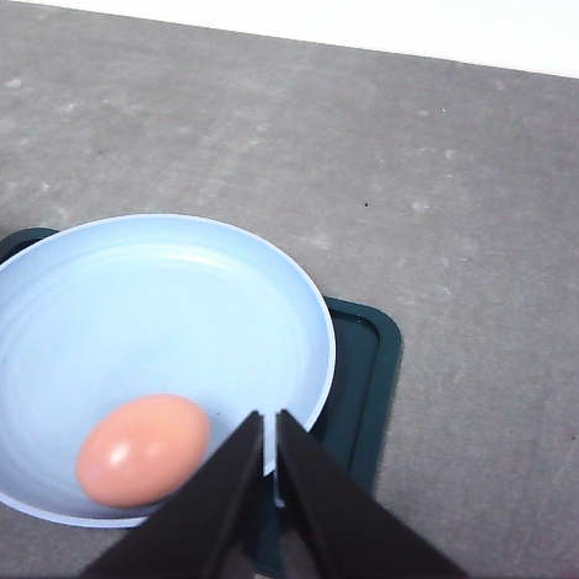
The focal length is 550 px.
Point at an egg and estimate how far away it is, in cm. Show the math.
Location: (146, 448)
Edge pixels: (79, 482), (207, 419)
Size in pixels = √((207 - 79)² + (482 - 419)²) = 143 px
Real size ≈ 5.8 cm
Distance from the camera = focal length · real size / size in pixels = 550 · 5.8 / 143 = 22.3 cm
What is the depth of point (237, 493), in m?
0.085
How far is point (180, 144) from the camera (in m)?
0.487
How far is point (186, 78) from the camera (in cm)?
57.8
